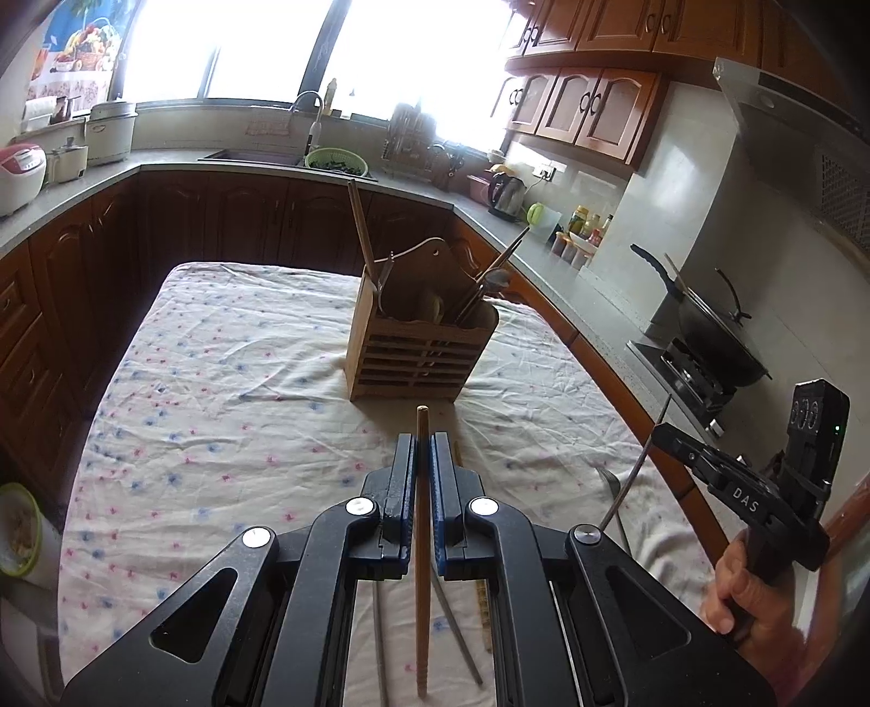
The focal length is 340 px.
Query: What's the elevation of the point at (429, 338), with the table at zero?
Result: It's 3.8 inches up.
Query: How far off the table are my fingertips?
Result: The tips are 7.2 inches up.
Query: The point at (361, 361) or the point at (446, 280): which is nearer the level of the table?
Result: The point at (361, 361) is lower.
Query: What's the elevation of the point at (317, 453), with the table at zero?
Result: Its height is 0.0 inches.
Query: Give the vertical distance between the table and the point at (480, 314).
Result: It's 4.7 inches up.
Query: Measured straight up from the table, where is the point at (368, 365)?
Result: It's 2.1 inches up.
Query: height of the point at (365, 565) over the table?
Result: It's 8.3 inches up.
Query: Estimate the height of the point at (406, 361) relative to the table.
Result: It's 2.4 inches up.
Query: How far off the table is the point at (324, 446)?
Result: It's 0.0 inches up.
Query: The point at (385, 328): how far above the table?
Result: Its height is 4.1 inches.
